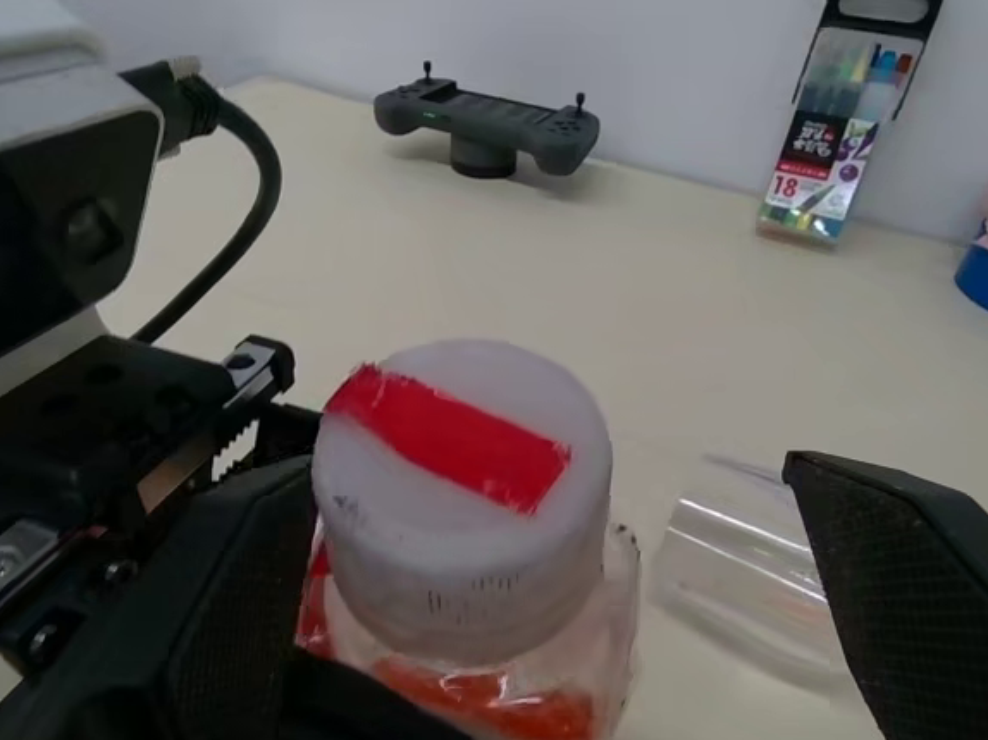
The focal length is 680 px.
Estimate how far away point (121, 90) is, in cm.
9.7
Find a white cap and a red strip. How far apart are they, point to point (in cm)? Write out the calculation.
White cap: pixel (455, 577), depth ≈ 8.4 cm
Red strip: pixel (467, 446), depth ≈ 9.2 cm
Gap in the image plane ≈ 1.6 cm
Depth gap = 9.2 - 8.4 = 0.8 cm
Total distance = √(gap in the image plane² + depth gap²) = √(1.6² + 0.8²) = 1.8 cm
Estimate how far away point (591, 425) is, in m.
0.10
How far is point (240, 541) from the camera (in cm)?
7.1
